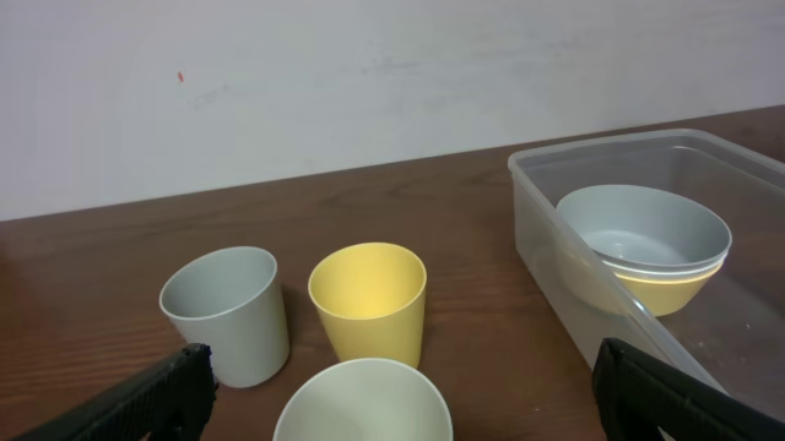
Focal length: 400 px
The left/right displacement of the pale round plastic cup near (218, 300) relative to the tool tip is 13.6 centimetres to the left.
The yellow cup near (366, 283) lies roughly 20.6 centimetres from the fingertips.
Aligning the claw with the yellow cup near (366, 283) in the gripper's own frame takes 2.2 centimetres to the left and 10.2 centimetres down.
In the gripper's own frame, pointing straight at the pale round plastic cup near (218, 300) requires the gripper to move down.
